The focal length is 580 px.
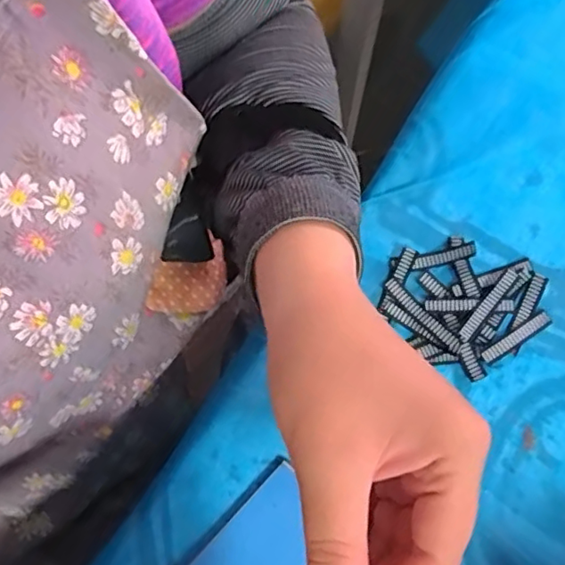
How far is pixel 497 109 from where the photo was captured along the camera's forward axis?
370 mm

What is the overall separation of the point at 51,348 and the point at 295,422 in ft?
0.382

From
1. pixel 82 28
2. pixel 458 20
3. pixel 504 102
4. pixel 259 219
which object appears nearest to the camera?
pixel 82 28

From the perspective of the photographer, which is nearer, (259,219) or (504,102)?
(259,219)

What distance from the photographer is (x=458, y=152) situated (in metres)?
0.363

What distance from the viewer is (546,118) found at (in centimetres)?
36.8

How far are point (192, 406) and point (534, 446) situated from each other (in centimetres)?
26.2

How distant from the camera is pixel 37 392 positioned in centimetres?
25.9

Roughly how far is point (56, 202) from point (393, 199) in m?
0.208

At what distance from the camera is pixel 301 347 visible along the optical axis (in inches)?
8.34

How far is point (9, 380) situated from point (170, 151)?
0.127m

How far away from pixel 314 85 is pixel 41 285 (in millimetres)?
179

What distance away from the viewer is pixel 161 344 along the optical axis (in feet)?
1.198

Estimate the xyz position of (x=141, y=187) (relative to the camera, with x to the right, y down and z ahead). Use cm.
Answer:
(-6.5, -4.4, 26.6)

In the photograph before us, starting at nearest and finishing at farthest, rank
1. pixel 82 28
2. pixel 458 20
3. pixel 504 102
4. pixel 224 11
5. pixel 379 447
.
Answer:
pixel 379 447 < pixel 82 28 < pixel 224 11 < pixel 504 102 < pixel 458 20

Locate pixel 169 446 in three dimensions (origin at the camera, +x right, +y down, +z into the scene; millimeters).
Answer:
(-94, 136, 480)

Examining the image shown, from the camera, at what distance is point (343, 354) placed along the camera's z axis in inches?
8.28

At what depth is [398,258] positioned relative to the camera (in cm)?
34.8

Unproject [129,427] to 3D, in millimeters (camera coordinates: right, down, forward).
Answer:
(-107, 102, 404)

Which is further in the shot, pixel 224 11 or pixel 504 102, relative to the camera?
pixel 504 102

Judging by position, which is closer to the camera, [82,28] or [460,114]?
[82,28]

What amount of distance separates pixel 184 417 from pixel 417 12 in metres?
1.431

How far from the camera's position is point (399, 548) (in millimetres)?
210
